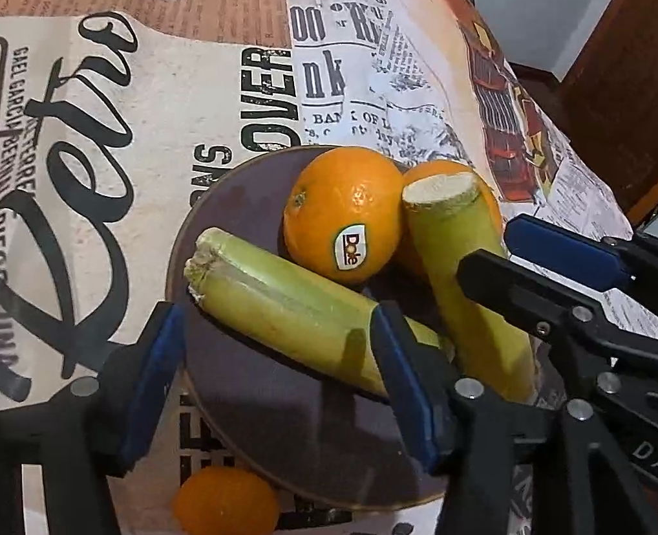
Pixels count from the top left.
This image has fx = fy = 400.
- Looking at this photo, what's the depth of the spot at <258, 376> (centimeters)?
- About 16 cm.
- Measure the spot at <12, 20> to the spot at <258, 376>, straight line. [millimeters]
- About 329 mm.
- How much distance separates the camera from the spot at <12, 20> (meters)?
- About 0.20 m.
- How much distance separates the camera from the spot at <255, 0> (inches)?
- About 12 in.
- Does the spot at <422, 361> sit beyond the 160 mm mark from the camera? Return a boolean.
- False
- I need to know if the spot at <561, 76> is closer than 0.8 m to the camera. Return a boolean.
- False
